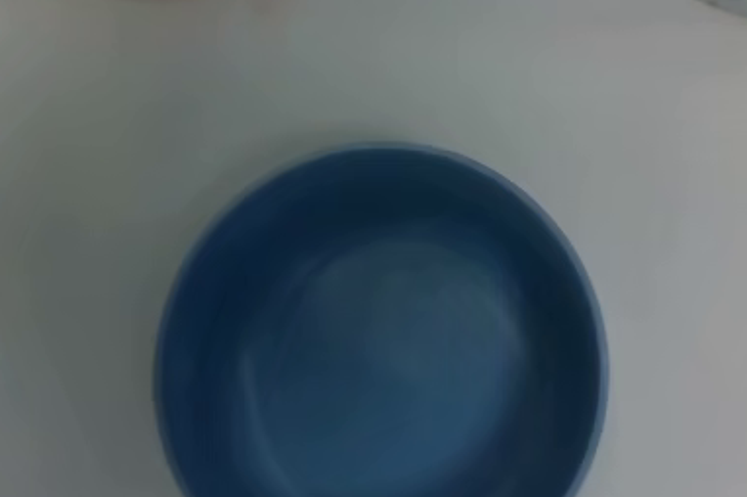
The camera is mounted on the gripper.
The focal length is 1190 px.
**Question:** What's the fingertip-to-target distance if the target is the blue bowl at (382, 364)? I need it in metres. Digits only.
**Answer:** 0.224

